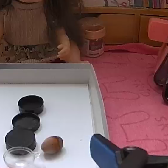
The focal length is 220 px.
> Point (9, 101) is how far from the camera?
30.0 centimeters
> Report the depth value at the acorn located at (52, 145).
21.8 centimeters
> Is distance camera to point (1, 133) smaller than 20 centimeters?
nope
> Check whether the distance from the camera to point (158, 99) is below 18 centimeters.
nope
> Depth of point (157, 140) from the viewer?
24.9 centimeters
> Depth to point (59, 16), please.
38.9 centimeters
